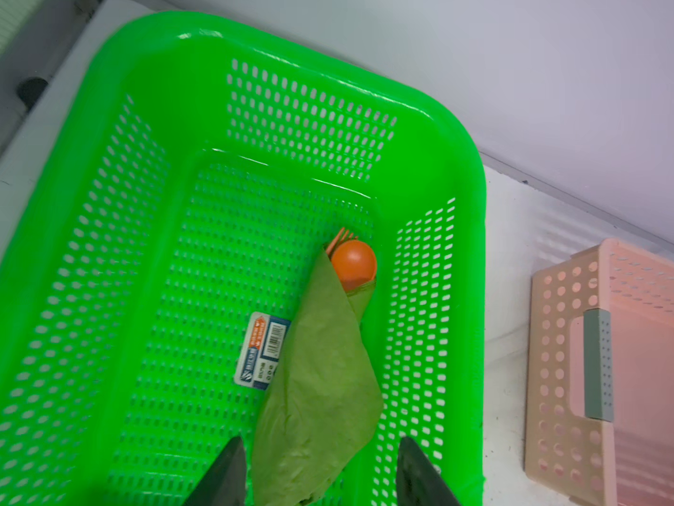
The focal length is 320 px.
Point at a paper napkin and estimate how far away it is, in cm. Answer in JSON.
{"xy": [320, 388], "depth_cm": 23.8}
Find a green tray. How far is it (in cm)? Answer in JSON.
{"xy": [309, 117], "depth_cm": 25.2}
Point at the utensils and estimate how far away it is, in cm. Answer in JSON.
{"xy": [354, 264], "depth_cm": 27.2}
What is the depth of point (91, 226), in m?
0.189
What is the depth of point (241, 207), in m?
0.285
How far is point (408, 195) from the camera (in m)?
0.285
